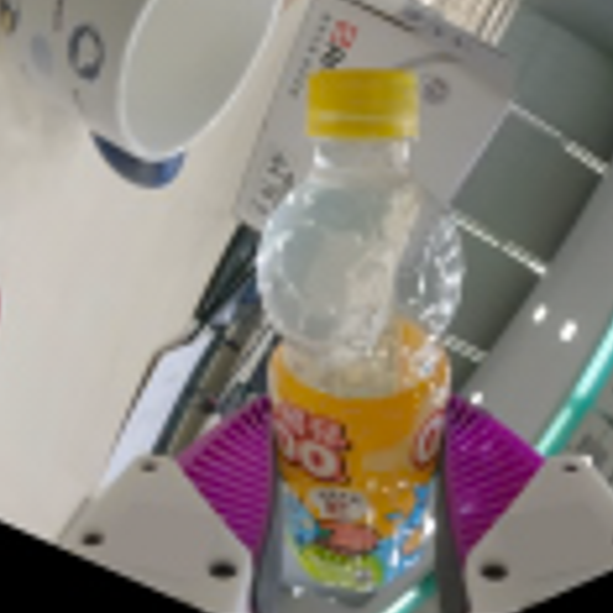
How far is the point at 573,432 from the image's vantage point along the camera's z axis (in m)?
3.088

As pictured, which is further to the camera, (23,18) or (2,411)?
(2,411)

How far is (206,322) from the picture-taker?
730 mm

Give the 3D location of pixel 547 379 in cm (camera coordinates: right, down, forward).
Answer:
(219.6, 77.1, 382.9)

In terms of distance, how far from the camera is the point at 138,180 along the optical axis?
208 mm

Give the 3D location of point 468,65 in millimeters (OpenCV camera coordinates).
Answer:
(151, -224, 369)

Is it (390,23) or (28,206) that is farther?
(390,23)

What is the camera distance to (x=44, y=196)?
219 mm

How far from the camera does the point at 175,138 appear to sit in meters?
0.168

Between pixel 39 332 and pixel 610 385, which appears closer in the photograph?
pixel 39 332

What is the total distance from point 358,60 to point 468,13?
5.056 m

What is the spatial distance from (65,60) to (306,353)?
10.9 centimetres

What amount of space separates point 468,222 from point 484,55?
4898mm

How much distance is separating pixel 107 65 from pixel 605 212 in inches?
202.62

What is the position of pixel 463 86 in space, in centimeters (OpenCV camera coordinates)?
(14.7, -20.5, 37.7)

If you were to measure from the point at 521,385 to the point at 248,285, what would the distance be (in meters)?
4.253

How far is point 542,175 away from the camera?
15.084 feet

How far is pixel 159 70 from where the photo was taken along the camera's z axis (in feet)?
0.570

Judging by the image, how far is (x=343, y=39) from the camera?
394mm

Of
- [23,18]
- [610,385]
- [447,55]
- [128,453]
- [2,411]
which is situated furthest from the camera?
[610,385]

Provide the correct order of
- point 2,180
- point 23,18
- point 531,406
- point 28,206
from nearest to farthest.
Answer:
point 23,18 → point 2,180 → point 28,206 → point 531,406

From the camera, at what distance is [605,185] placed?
4276 mm

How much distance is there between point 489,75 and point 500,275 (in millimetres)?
5195
